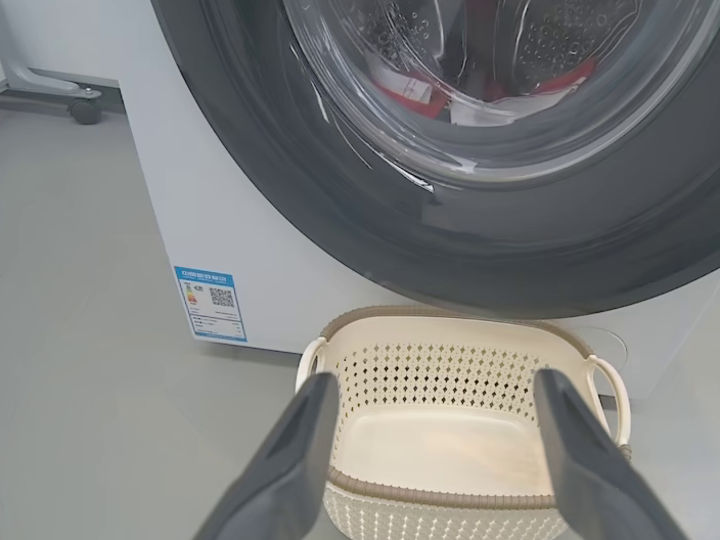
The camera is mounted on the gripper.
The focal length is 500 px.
For this image, determine the depth of the washing machine seen at (233, 225).
(a) 41cm (b) 66cm
Answer: (a)
Range to the surface at (89, 231)?
(a) 204cm (b) 116cm (c) 66cm (d) 360cm
Answer: (c)
What's the camera depth reading for the surface at (215, 327)?
(a) 30cm (b) 50cm (c) 136cm (d) 82cm
Answer: (b)
Less than 80cm from the camera: is that where the surface at (668, 465) is?
(a) Yes (b) No
Answer: (a)
does the surface at (36, 65) sit further than 40cm away from the lens
(a) No (b) Yes
Answer: (b)
What's the camera depth reading for the surface at (130, 485)?
(a) 23cm (b) 6cm (c) 12cm (d) 44cm
Answer: (d)
Of the surface at (126, 237) and the surface at (34, 51), which is a longer way from the camera?
(a) the surface at (126, 237) (b) the surface at (34, 51)
Answer: (b)
